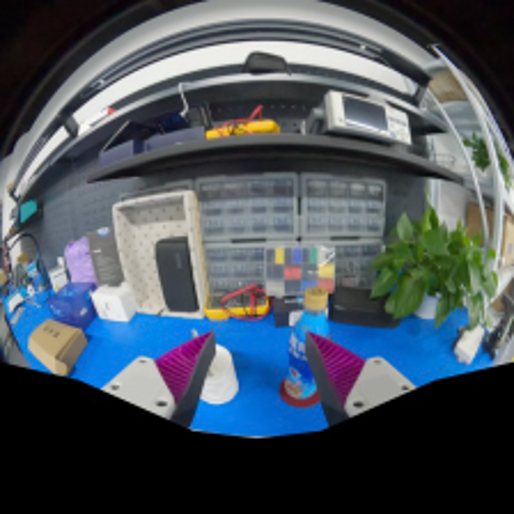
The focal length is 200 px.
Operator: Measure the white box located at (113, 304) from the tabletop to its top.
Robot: I'd say 3.7 inches.
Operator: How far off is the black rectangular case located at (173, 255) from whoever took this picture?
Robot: Depth: 18.8 inches.
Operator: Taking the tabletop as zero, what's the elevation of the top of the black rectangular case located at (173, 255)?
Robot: Its top is 8.8 inches up.
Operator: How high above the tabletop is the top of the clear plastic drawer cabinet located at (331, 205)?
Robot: Its top is 14.3 inches up.
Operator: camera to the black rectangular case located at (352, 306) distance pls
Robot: 17.7 inches from the camera.
